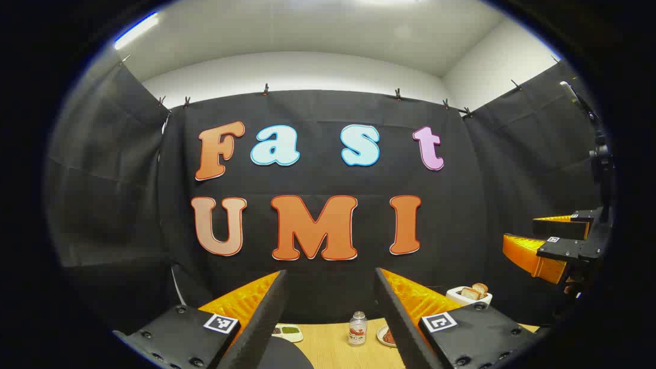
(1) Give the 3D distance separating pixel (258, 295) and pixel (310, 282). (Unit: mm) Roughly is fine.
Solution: 721 mm
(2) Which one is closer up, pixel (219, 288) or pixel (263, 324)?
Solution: pixel (263, 324)
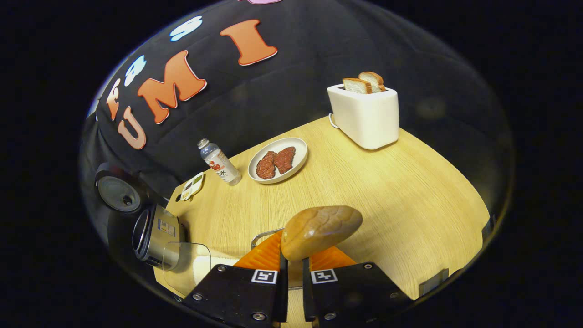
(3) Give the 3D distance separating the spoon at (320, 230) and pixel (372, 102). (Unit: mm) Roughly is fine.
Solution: 287 mm
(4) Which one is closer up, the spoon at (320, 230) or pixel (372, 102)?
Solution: the spoon at (320, 230)
